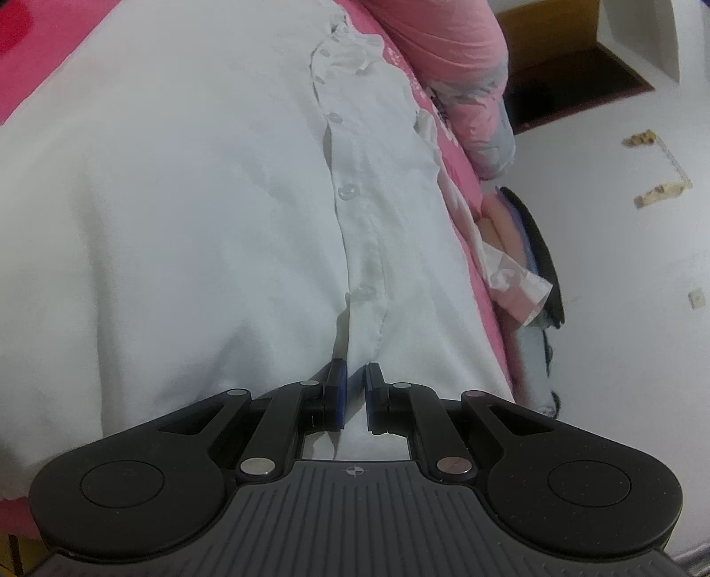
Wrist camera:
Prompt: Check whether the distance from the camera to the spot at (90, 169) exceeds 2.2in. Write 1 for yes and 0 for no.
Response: 1

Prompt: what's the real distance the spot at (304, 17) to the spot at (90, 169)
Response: ~12.1in.

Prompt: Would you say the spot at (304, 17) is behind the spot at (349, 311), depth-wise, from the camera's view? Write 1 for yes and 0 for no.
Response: 1

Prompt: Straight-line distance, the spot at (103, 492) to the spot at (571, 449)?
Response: ~3.9in.

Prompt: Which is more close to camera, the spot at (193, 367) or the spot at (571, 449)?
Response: The spot at (571, 449).

